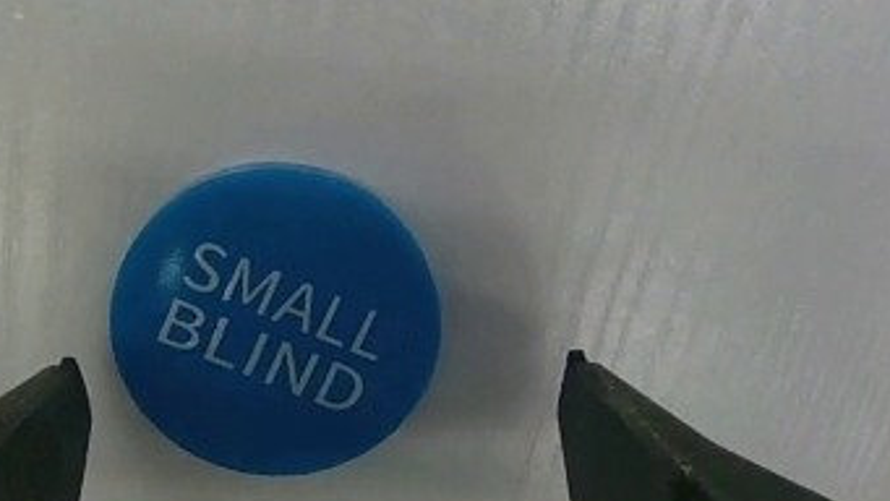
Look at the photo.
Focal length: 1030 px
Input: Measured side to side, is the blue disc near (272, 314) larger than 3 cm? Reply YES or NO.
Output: YES
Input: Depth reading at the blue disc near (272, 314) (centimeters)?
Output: 15.5 cm
